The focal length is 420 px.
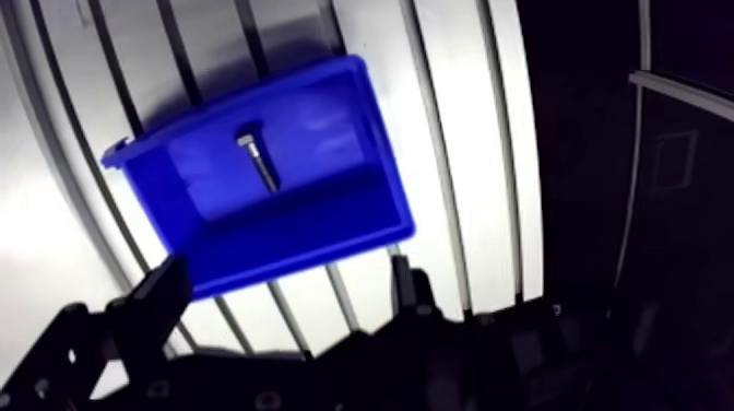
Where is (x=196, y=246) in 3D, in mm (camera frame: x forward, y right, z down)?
(280, -118, 21)

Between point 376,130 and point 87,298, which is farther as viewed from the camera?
point 87,298

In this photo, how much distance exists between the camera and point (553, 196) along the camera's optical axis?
56.55 inches

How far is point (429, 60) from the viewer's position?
258mm

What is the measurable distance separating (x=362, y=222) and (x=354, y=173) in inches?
2.09

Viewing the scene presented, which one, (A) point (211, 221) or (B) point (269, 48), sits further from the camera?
(A) point (211, 221)

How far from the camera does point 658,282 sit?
1505mm

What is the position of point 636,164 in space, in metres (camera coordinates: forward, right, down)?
(1.391, 1.082, -0.207)

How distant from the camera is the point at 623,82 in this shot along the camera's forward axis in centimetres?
123.8

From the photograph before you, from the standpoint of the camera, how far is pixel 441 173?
30.4 centimetres

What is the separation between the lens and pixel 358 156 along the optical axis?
284mm

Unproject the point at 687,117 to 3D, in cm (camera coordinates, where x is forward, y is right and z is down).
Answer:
(114.1, 117.0, -35.8)

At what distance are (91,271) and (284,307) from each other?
172 millimetres

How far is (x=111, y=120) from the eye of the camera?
25.4 centimetres

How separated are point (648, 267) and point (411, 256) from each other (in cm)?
174.0

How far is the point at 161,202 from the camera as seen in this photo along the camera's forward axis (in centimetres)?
25.9

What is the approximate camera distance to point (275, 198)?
0.292m

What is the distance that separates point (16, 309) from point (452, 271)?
1.396 feet

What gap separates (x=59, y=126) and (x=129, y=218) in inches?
3.67

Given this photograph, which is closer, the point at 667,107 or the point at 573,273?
the point at 667,107

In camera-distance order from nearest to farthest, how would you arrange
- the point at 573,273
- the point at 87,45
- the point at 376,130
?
the point at 376,130, the point at 87,45, the point at 573,273

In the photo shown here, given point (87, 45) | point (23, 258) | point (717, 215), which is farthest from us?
point (717, 215)

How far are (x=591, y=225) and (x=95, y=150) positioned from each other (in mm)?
1690
